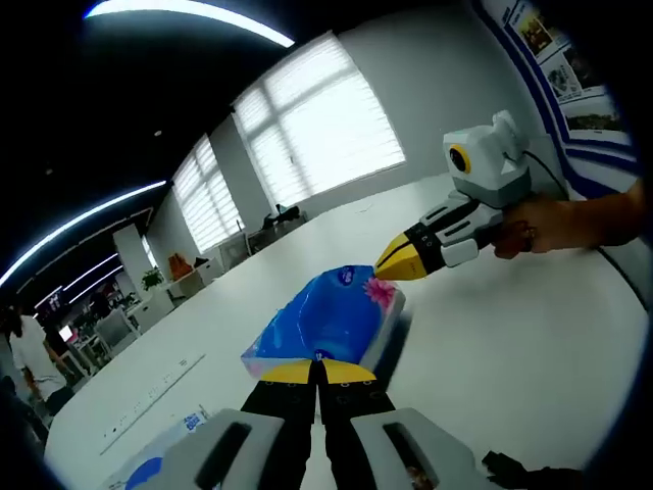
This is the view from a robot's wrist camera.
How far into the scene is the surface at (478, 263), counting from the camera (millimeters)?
219 mm.
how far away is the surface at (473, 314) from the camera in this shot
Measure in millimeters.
157 mm.
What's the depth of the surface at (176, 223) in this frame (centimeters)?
437.2 cm.
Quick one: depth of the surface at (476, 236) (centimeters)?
14.2 cm.
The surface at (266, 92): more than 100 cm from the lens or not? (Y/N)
Y.
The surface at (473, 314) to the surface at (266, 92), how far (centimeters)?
313.7 cm.
